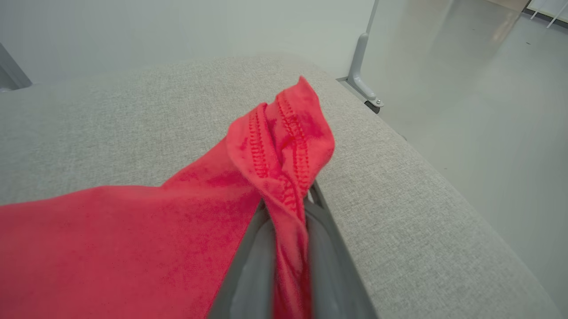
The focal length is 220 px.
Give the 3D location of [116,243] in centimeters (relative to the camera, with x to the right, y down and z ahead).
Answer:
(-9.8, 5.0, 12.6)

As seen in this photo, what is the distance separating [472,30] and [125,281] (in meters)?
2.690

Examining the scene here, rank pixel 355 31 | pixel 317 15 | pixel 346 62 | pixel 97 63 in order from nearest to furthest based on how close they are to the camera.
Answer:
pixel 97 63, pixel 317 15, pixel 355 31, pixel 346 62

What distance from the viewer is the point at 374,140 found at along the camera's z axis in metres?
0.223

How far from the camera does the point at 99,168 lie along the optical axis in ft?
0.531

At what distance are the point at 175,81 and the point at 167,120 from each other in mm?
80

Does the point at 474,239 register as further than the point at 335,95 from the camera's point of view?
No

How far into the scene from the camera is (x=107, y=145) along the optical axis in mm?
178

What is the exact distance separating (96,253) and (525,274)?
279mm

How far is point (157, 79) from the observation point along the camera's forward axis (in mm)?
262

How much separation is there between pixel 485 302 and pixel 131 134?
28.7 centimetres

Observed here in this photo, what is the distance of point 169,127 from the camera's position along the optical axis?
0.198 metres

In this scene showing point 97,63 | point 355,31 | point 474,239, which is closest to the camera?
point 474,239

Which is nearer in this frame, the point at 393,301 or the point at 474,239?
the point at 393,301

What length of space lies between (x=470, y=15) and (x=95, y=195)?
3250 mm

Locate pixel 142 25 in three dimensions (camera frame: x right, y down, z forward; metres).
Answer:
(-0.322, -0.306, 0.483)

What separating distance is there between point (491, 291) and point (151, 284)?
206 millimetres

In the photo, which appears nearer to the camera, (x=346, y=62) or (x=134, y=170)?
(x=134, y=170)

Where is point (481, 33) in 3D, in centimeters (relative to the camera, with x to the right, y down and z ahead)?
(171.0, -109.4, 179.4)

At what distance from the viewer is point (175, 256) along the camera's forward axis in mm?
123

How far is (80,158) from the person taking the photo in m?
0.167

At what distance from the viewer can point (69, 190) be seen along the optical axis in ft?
0.482

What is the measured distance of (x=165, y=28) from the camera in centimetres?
50.7
